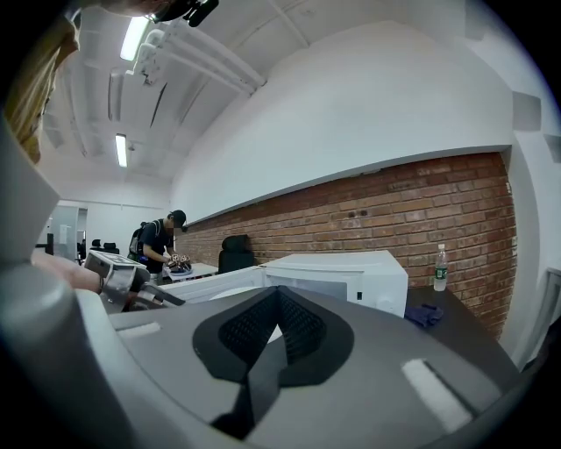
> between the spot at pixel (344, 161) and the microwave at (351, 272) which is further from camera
the spot at pixel (344, 161)
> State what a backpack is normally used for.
Carrying belongings on your back
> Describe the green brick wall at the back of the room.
The brick wall is reddish-brown, not green.
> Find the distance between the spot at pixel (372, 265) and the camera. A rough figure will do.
30 centimetres
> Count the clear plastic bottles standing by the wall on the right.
There is one clear plastic bottle there.
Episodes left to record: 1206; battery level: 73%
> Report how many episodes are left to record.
1206 episodes
